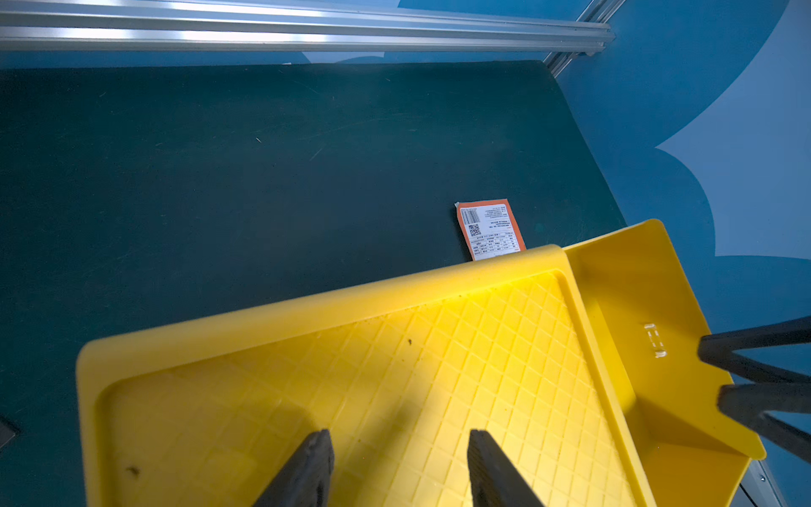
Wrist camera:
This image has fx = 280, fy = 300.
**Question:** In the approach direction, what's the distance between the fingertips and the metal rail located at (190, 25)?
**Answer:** About 28.0 cm along the axis.

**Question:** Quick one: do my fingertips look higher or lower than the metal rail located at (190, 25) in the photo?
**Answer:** In the photo, the fingertips appear lower than the metal rail located at (190, 25).

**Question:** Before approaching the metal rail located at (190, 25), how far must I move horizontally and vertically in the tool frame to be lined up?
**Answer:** It's 20.1 cm to the left and 16.0 cm up.

